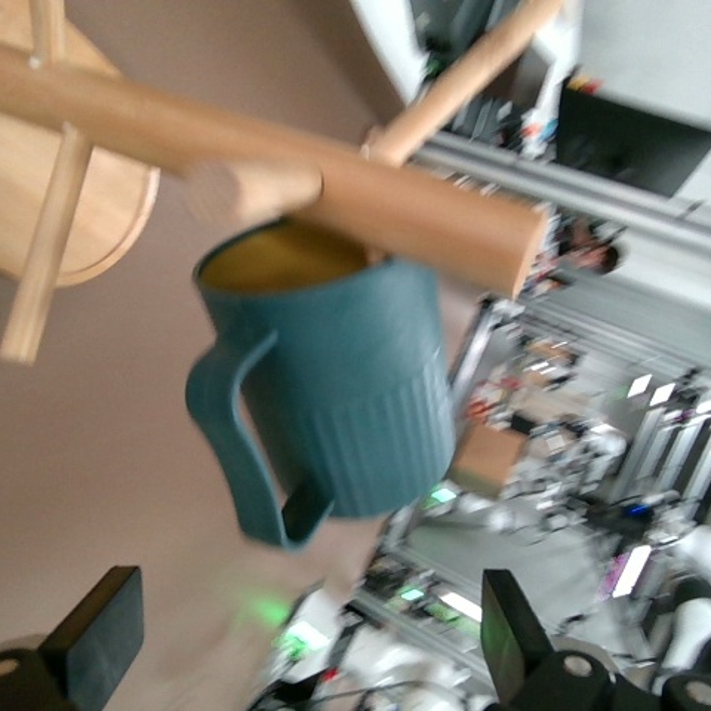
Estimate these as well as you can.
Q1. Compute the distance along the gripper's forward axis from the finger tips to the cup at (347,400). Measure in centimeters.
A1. 1.6cm.

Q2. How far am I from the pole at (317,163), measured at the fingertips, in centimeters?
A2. 11.6cm.

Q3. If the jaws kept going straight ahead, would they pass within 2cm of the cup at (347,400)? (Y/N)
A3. N.

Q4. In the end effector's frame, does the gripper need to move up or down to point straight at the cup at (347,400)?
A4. Up.

